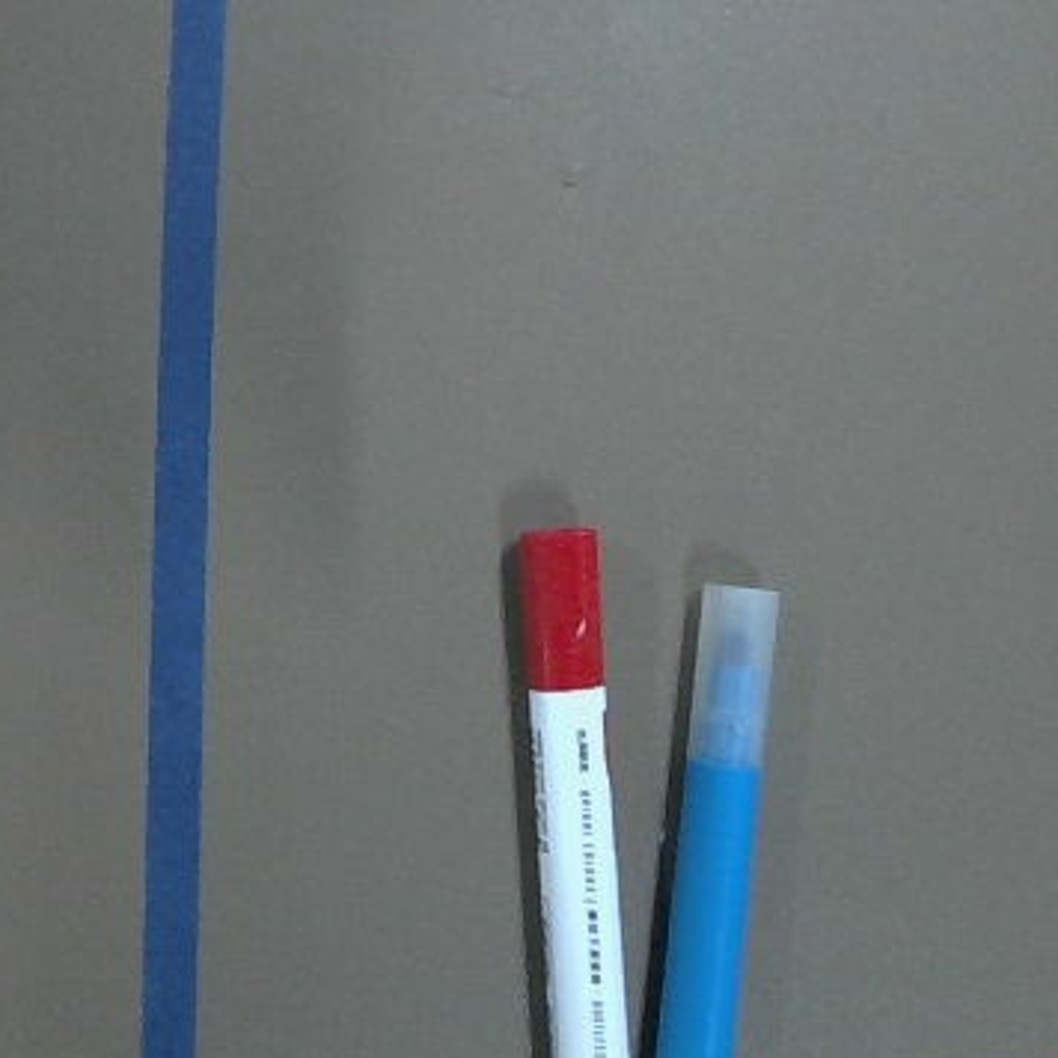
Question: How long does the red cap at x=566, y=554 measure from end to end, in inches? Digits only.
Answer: 1.2

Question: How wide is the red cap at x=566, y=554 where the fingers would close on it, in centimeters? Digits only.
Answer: 1.4

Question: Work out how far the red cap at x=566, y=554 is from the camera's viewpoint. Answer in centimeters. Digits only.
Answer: 26.6

